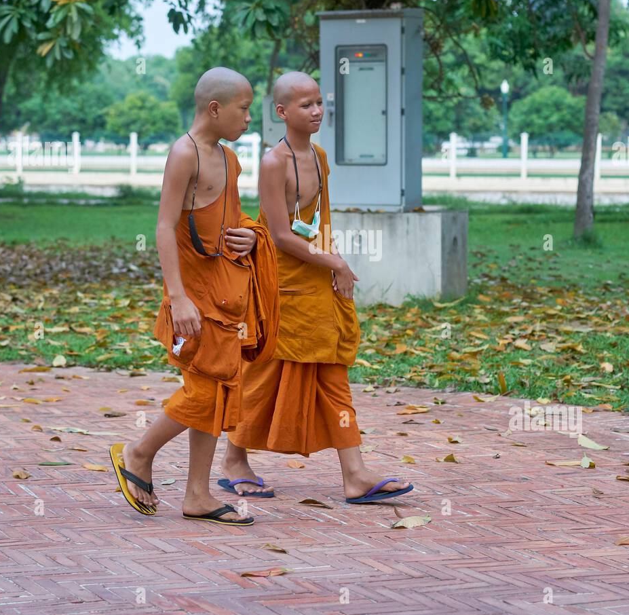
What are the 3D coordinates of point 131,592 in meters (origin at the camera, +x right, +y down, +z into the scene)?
(-0.61, 0.96, 4.54)

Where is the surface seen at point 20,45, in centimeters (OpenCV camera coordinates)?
(-677, -603, 3082)

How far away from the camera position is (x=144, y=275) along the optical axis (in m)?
15.8

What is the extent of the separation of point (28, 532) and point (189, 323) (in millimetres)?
1069

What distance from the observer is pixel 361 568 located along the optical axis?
4850 mm

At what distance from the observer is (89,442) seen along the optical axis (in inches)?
281

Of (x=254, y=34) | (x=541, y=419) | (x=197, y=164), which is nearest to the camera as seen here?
(x=197, y=164)

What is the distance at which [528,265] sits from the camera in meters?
16.5

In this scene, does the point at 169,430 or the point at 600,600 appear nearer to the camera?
the point at 600,600

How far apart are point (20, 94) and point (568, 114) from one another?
82.5 ft

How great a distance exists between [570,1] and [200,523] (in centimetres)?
1928

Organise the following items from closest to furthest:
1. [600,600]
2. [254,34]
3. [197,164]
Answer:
[600,600] < [197,164] < [254,34]

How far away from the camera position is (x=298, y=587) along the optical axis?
181 inches

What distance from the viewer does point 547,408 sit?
795 centimetres

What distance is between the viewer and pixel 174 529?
5.46 meters

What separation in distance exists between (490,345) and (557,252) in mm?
8377

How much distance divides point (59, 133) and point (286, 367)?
70611 millimetres

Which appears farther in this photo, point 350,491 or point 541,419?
point 541,419

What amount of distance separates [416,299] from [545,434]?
5261mm

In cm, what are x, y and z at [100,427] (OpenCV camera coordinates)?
(-119, 67, 753)

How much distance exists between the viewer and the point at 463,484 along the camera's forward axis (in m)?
6.22

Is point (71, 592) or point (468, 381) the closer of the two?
point (71, 592)

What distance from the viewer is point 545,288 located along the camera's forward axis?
544 inches
